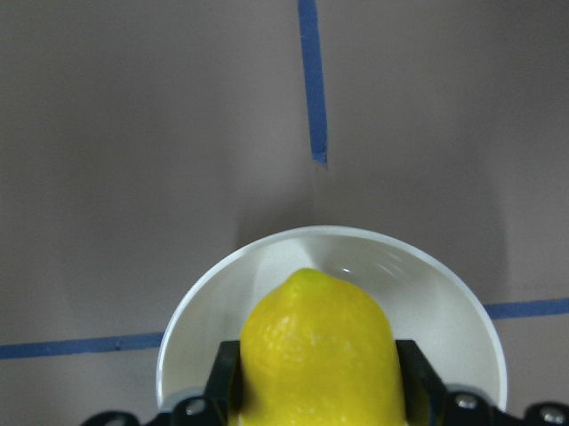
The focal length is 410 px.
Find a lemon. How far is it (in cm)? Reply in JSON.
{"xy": [321, 361], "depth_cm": 12.7}
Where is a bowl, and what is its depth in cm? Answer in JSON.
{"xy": [431, 308], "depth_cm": 22.5}
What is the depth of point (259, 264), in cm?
23.4
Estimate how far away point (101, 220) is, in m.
0.247
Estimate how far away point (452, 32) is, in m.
0.212
